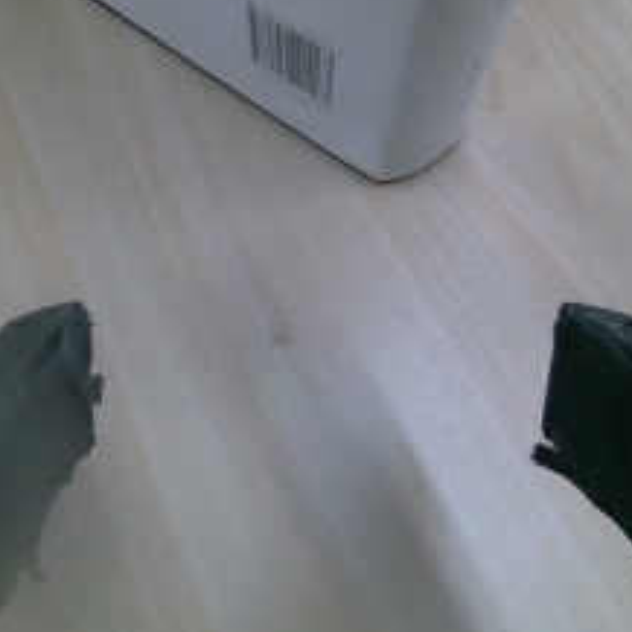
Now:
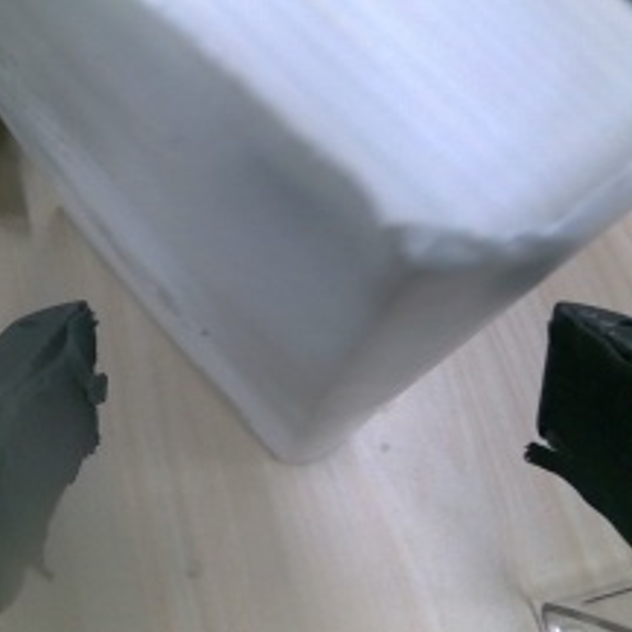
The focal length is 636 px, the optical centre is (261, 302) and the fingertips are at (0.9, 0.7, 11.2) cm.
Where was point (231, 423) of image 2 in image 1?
[294, 147]
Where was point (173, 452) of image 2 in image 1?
[223, 197]
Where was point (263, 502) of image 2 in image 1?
[360, 236]
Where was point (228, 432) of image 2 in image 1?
[292, 159]
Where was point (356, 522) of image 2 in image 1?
[493, 241]
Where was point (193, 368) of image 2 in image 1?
[232, 96]
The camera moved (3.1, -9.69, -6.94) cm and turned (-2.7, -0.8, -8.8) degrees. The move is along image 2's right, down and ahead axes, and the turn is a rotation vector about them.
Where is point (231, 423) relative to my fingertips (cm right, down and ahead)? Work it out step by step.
In image 1: (294, 147)
Lens distortion: small
With the camera's turn undone = (294, 147) rotated by (2.7, 0.8, 8.8) degrees = (329, 122)
Disparity in y = 122 - 423 = -301 px
Pixels from centre = 122 - 302 = -180 px
Depth = (focal length * move down - pixels from centre * move ahead) / disparity = (636 * (-9.69) - (-180) * (-6.94)) / (-301) = (-6162.84 - 1249.2) / (-301) = -7412.04 / (-301) = 24.6 cm
Right of the camera = (x - centre x) * depth / focal length = (231 - 261) * 24.6 / 636 = -1.2 cm
Down from the camera = (y - centre y) * depth / focal length = (423 - 302) * 24.6 / 636 = 4.7 cm
Offset = (right, down, depth) - fingertips = (-1.2, 4.7, 24.6) - (0.9, 0.7, 11.2) = (-2.1, 4.0, 13.4) cm
Would the fingertips close on that exact spot? no
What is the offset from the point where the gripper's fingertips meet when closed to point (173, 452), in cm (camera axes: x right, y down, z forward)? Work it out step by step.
In image 1: (223, 197)
Lens distortion: small
With the camera's turn undone = (223, 197) rotated by (2.7, 0.8, 8.8) degrees = (251, 162)
Disparity in y = 162 - 452 = -290 px
Pixels from centre = 162 - 302 = -140 px
Depth = (focal length * move down - pixels from centre * move ahead) / disparity = (636 * (-9.69) - (-140) * (-6.94)) / (-290) = (-6162.84 - 971.6) / (-290) = -7134.44 / (-290) = 24.6 cm
Right of the camera = (x - centre x) * depth / focal length = (173 - 261) * 24.6 / 636 = -3.4 cm
Down from the camera = (y - centre y) * depth / focal length = (452 - 302) * 24.6 / 636 = 5.8 cm
Offset = (right, down, depth) - fingertips = (-3.4, 5.8, 24.6) - (0.9, 0.7, 11.2) = (-4.3, 5.1, 13.4) cm
Would the fingertips close on that exact spot? no
